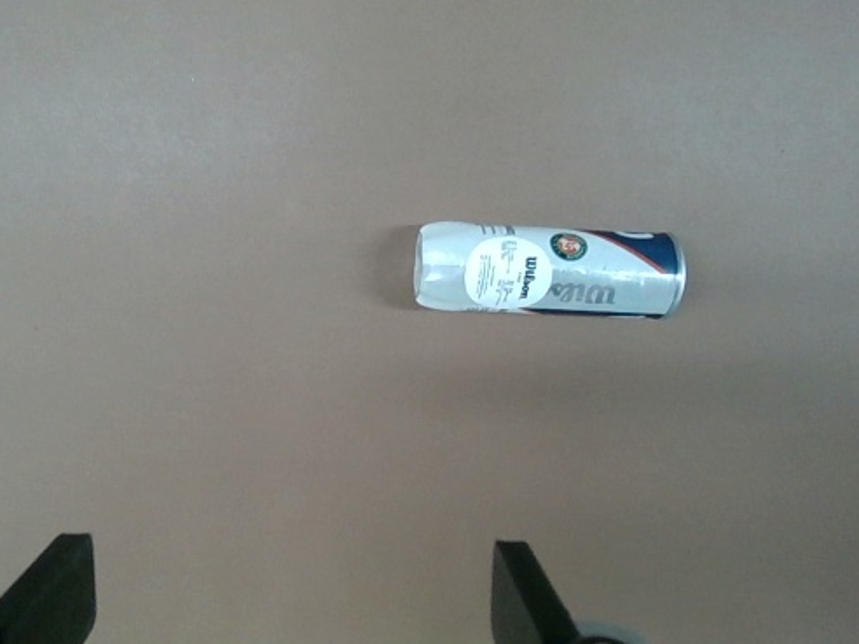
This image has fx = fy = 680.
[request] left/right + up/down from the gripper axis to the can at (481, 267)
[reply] Move 12.5 cm to the right and 7.3 cm up.
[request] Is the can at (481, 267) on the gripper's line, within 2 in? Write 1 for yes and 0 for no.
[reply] 0
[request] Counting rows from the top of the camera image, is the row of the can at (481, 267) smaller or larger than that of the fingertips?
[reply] The row number is smaller for the can at (481, 267).
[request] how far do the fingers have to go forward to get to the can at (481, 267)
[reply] Around 38.7 cm to go.
